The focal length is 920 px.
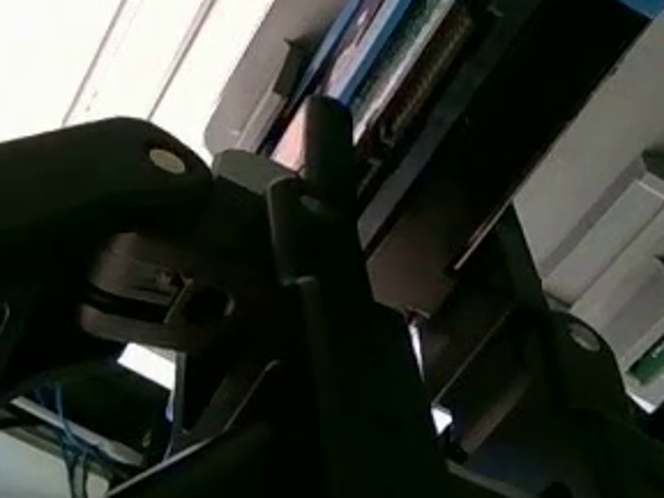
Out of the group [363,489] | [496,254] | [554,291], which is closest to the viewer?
[363,489]

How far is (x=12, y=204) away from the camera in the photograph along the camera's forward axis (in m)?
0.091

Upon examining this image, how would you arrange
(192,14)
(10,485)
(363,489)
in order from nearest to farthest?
1. (363,489)
2. (192,14)
3. (10,485)

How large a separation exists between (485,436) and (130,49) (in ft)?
0.671

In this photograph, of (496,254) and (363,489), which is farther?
(496,254)

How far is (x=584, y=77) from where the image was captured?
0.377 feet

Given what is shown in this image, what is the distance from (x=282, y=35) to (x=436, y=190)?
0.156m

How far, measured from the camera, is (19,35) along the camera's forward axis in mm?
287

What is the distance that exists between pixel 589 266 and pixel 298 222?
205 millimetres

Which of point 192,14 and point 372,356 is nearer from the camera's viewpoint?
point 372,356

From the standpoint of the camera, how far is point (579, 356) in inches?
4.60

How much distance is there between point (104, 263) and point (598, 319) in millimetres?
232

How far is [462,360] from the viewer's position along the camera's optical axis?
0.429 feet

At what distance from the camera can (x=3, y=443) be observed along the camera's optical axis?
4.388 feet

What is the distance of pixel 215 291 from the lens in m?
0.110

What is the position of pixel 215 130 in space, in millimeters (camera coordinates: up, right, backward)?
(38, -37, -289)

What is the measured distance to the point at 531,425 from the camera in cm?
11.2

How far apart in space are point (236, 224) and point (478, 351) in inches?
1.57

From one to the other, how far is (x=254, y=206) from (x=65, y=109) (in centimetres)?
20.1

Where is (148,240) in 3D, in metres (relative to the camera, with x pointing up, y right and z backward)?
(0.001, -0.021, -0.103)

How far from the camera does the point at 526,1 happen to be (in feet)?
0.370

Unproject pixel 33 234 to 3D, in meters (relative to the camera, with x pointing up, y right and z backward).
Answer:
(0.001, -0.030, -0.090)
